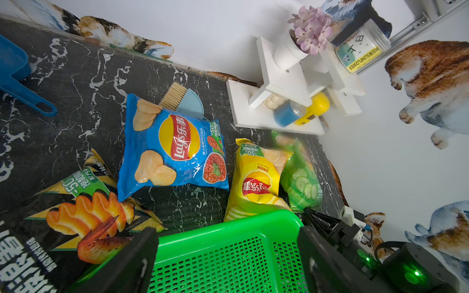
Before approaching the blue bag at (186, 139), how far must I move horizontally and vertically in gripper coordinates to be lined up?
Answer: 0.077 m left / 0.040 m down
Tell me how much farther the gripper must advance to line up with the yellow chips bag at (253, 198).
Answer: 0.192 m
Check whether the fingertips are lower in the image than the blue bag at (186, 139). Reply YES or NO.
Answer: YES
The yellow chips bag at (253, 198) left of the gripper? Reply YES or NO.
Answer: NO
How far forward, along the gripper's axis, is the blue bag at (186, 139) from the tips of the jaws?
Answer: 0.204 m
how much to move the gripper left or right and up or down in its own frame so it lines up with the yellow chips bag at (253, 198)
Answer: 0.049 m right / 0.162 m down
